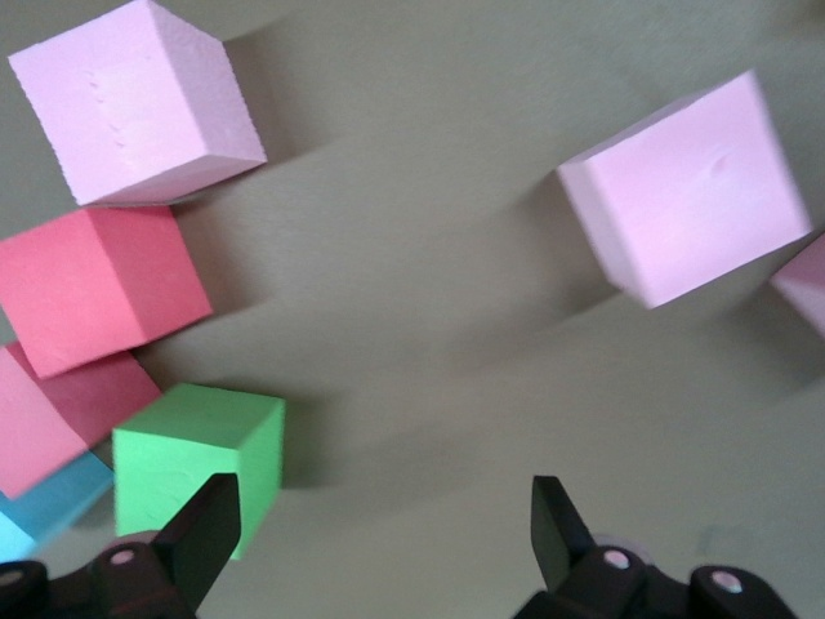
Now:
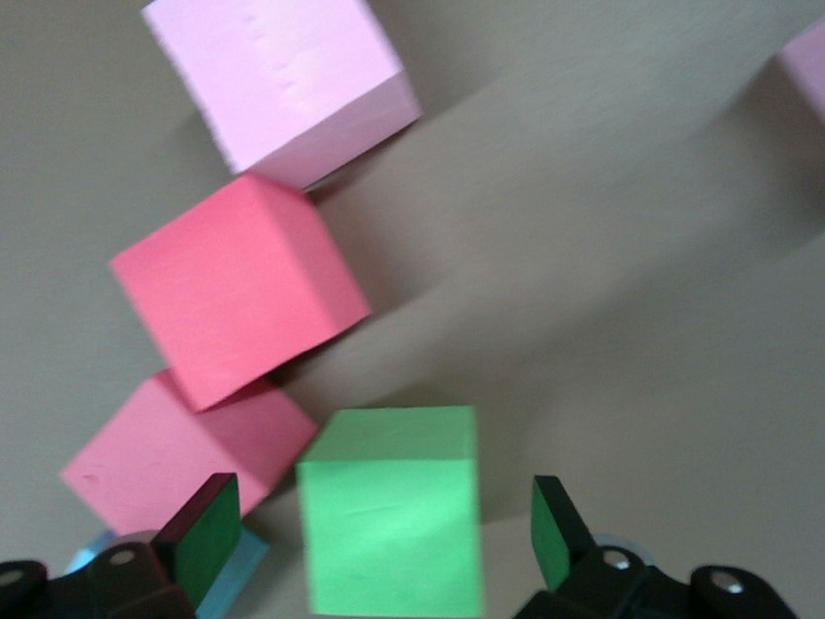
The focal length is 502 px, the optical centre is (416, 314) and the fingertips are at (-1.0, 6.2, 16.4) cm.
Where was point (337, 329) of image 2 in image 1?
[150, 336]
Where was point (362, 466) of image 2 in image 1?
[160, 440]
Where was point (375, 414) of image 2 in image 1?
[203, 393]
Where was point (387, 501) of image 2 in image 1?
[176, 467]
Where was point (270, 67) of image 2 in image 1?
[107, 128]
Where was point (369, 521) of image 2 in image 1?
[164, 480]
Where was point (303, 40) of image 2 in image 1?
[136, 112]
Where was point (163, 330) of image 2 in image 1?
[14, 313]
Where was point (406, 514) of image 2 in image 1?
[192, 479]
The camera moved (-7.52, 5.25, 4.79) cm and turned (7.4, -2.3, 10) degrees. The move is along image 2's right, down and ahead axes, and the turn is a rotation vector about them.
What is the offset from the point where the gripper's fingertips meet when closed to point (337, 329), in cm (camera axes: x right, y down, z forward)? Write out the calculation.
Match in image 1: (150, 336)
Lens distortion: small
With the camera's turn undone = (150, 336) rotated by (-7.4, 2.3, -10) degrees = (184, 445)
Parallax in x = 184 - 337 = -153 px
Pixels from centre = 184 - 416 = -232 px
Depth = (focal length · move right - pixels from centre · move ahead) / parallax = (502 · (-7.52) - (-232) · 4.79) / (-153) = (-3775.04 - (-1111.28)) / (-153) = -2663.76 / (-153) = 17.4 cm
Right of the camera = (x - centre x) · depth / focal length = (337 - 416) · 17.4 / 502 = -2.7 cm
Down from the camera = (y - centre y) · depth / focal length = (329 - 314) · 17.4 / 502 = 0.5 cm
Offset = (right, down, depth) - fingertips = (-2.7, 0.5, 17.4) - (-1.0, 6.2, 16.4) = (-1.7, -5.7, 1.0) cm
Would the fingertips close on that exact spot? no
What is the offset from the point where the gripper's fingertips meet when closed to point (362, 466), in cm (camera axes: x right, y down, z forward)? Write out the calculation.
Match in image 1: (160, 440)
Lens distortion: small
With the camera's turn undone = (160, 440) rotated by (-7.4, 2.3, -10) degrees = (205, 551)
Parallax in x = 205 - 362 = -157 px
Pixels from centre = 205 - 416 = -211 px
Depth = (focal length · move right - pixels from centre · move ahead) / parallax = (502 · (-7.52) - (-211) · 4.79) / (-157) = (-3775.04 - (-1010.69)) / (-157) = -2764.35 / (-157) = 17.6 cm
Right of the camera = (x - centre x) · depth / focal length = (362 - 416) · 17.6 / 502 = -1.9 cm
Down from the camera = (y - centre y) · depth / focal length = (466 - 314) · 17.6 / 502 = 5.3 cm
Offset = (right, down, depth) - fingertips = (-1.9, 5.3, 17.6) - (-1.0, 6.2, 16.4) = (-0.9, -0.9, 1.2) cm
Would the fingertips close on that exact spot? maybe
